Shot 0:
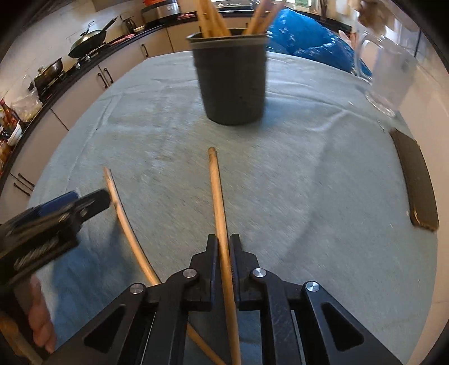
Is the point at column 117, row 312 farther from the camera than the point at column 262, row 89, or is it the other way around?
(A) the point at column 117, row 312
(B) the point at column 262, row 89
B
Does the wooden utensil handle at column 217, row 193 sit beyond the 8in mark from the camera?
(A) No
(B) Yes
A
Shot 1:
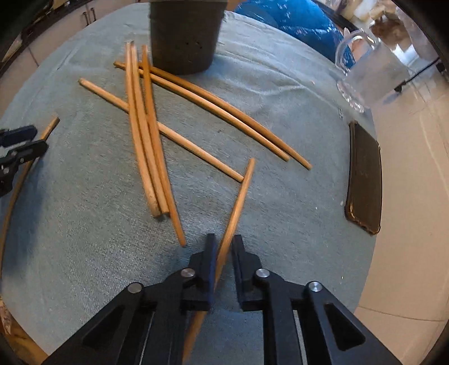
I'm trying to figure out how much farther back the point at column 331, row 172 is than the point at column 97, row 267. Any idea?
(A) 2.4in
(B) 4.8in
A
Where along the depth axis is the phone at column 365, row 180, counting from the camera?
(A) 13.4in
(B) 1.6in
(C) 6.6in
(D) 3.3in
C
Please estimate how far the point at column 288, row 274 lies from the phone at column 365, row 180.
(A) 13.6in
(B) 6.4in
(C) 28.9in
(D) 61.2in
B
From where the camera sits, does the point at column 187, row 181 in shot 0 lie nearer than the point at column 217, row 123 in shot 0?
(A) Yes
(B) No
A
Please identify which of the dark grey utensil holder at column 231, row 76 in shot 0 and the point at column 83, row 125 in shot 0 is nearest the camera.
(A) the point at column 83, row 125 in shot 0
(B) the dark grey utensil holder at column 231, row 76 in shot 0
B
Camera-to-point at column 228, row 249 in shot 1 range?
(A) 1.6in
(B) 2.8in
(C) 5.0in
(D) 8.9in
C
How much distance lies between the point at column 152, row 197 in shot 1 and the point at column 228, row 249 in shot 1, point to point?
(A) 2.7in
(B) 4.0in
A
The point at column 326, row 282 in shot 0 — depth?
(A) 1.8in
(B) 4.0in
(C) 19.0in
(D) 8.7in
B
